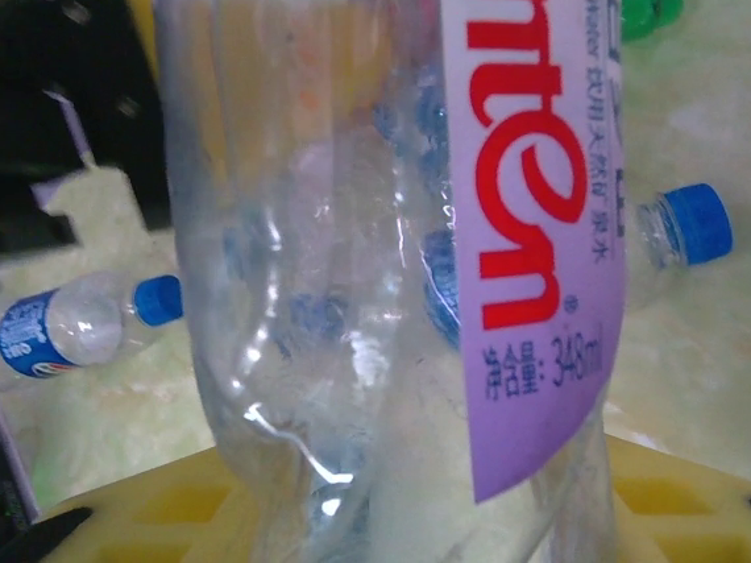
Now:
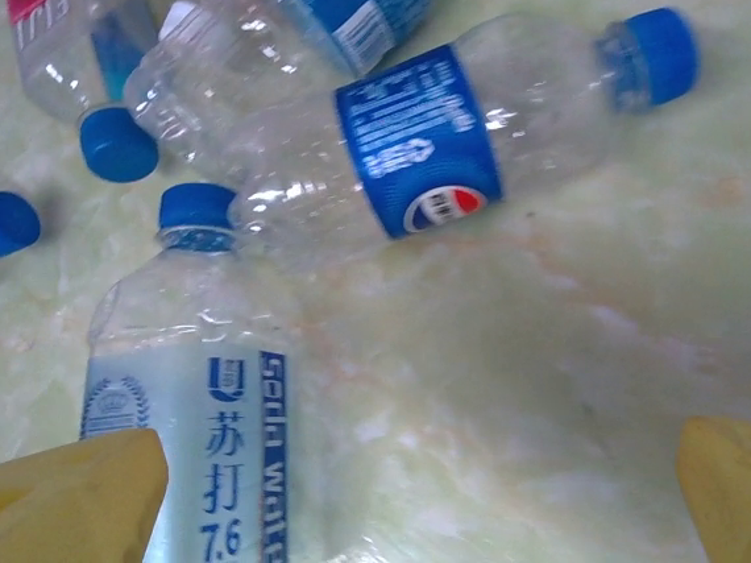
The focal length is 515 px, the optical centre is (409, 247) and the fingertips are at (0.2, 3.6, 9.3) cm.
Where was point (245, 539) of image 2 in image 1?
out of view
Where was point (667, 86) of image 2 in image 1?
[702, 252]
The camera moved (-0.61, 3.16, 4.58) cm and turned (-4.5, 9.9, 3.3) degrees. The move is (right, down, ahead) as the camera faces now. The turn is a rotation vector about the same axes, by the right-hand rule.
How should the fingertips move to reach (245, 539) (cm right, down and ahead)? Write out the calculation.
In image 1: out of view, so can't triangulate
Depth by eye ≈ 15.0 cm
Right of the camera = (x − centre x) × depth ÷ focal length = (245 − 409) × 15.0 ÷ 515 = -4.8 cm
Down from the camera = (y − centre y) × depth ÷ focal length = (539 − 247) × 15.0 ÷ 515 = 8.5 cm
From the fingertips = (right, down, depth) − fingertips = (-4.8, 8.5, 15.0) − (0.2, 3.6, 9.3) = (-5.0, 4.9, 5.7) cm
Between the fingers? no
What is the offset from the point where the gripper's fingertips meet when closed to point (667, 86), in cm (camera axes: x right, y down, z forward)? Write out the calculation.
In image 1: (702, 252)
Lens distortion: small
Corrected for the turn = (702, 252) rotated by (4.5, -9.9, -3.3) degrees = (593, 199)
Shift in y = 199 − 86 = 113 px
Pixels from centre = 199 − 247 = -48 px
Depth = (focal length × move down − pixels from centre × move ahead) ÷ shift = (515 × 3.16 − (-48) × 4.58) ÷ 113 = (1627.4 − (-219.84)) ÷ 113 = 1847.24 ÷ 113 = 16.3 cm
Right of the camera = (x − centre x) × depth ÷ focal length = (667 − 409) × 16.3 ÷ 515 = 8.2 cm
Down from the camera = (y − centre y) × depth ÷ focal length = (86 − 247) × 16.3 ÷ 515 = -5.1 cm
From the fingertips = (right, down, depth) − fingertips = (8.2, -5.1, 16.3) − (0.2, 3.6, 9.3) = (8.0, -8.7, 7.0) cm
Between the fingers? no
